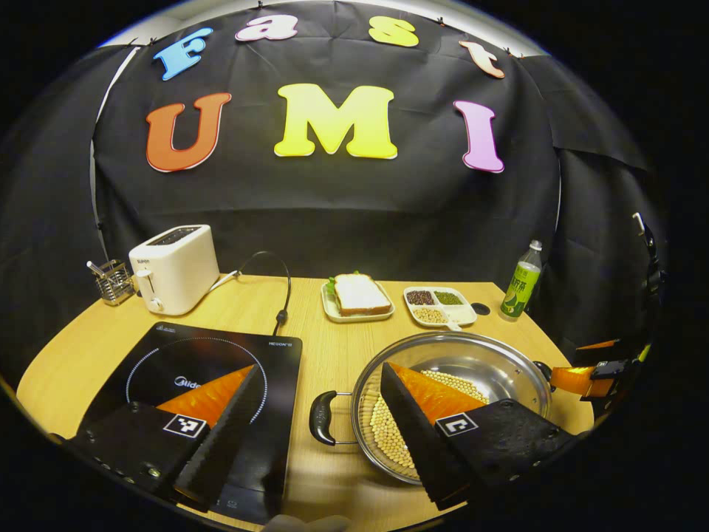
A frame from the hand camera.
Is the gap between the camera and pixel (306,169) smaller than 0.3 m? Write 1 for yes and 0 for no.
0
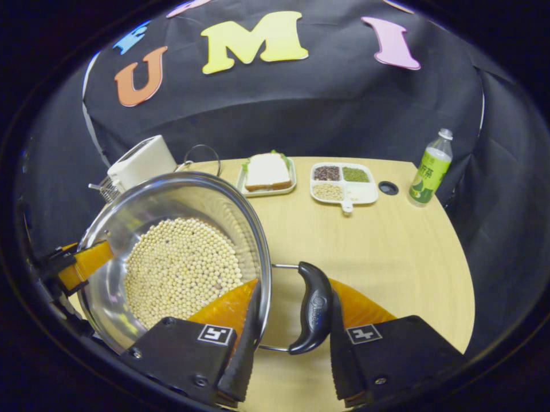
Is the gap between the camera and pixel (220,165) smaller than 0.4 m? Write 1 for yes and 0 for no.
0
